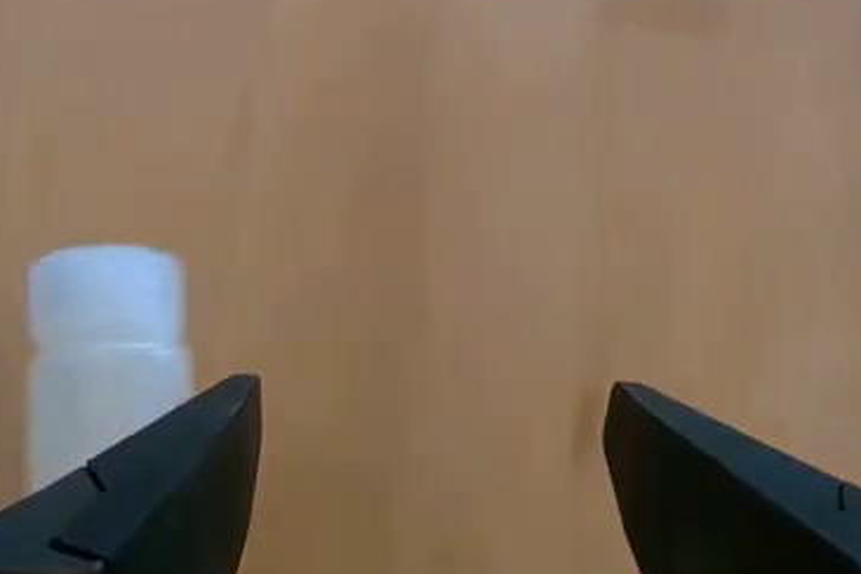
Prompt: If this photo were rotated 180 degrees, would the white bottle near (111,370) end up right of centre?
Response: yes

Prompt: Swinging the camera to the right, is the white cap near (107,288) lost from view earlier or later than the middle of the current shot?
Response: earlier

